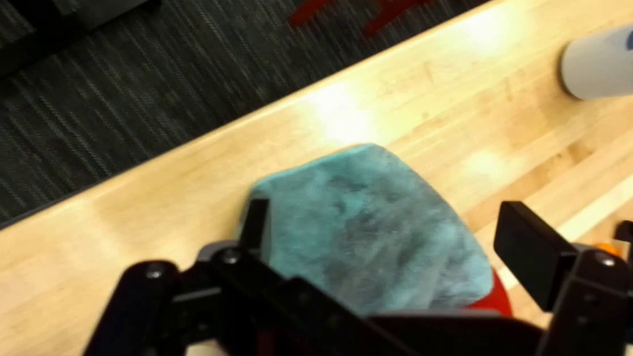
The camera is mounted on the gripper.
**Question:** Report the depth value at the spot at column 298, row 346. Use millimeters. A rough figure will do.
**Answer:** 85

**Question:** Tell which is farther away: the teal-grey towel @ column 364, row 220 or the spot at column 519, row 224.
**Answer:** teal-grey towel @ column 364, row 220

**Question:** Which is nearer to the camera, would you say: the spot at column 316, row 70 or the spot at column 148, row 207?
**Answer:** spot at column 148, row 207

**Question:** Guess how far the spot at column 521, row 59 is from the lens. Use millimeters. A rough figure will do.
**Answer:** 441

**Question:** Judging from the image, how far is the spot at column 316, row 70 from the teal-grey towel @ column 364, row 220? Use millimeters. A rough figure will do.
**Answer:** 1101

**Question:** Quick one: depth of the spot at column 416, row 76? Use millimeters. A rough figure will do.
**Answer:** 400

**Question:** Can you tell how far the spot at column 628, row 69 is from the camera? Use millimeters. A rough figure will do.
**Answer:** 382

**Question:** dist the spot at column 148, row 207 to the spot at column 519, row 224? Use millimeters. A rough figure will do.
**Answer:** 271

